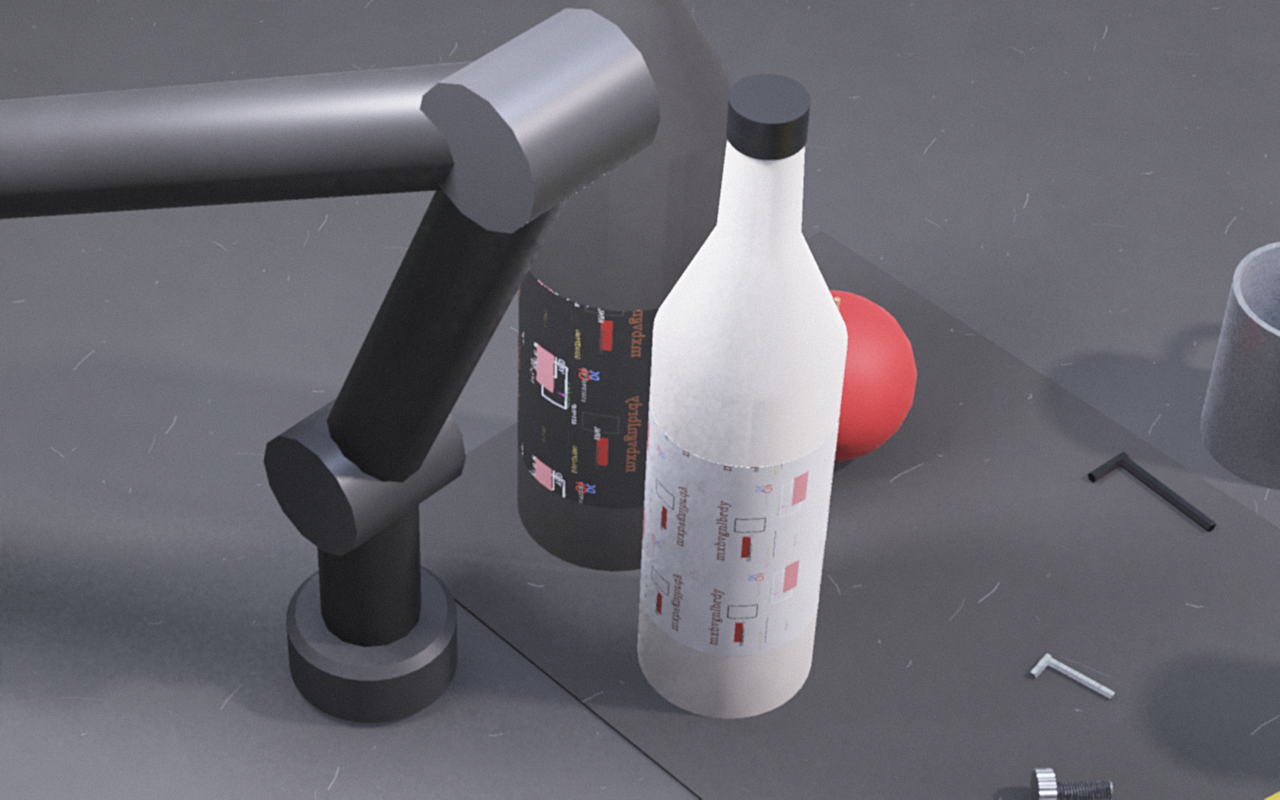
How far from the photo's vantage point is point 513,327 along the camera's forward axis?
4.629 feet

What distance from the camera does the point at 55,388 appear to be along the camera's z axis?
1368 mm

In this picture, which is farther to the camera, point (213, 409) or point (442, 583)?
point (213, 409)

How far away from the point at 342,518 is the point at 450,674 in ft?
0.410

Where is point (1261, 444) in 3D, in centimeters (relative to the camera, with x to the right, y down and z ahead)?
(28.7, 2.1, 133.2)

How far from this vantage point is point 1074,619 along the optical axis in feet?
4.196

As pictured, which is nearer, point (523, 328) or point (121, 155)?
point (121, 155)

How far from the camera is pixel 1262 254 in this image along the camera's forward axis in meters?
1.333

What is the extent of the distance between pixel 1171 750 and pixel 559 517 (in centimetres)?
28.4

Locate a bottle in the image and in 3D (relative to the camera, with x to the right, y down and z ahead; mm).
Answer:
(742, 433), at (40, 13, 1115)

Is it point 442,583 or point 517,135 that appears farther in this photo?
point 442,583

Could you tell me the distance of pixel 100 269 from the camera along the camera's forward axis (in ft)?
4.697

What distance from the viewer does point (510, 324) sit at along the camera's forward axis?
1412mm

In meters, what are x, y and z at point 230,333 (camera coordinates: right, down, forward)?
(-0.199, -0.032, 1.401)

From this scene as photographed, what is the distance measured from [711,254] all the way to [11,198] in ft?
0.856

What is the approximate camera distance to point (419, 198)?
1.481 metres

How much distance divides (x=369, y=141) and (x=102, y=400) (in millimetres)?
441

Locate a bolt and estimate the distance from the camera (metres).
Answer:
(1066, 790), 1.192 metres

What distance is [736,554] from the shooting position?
1.161 meters
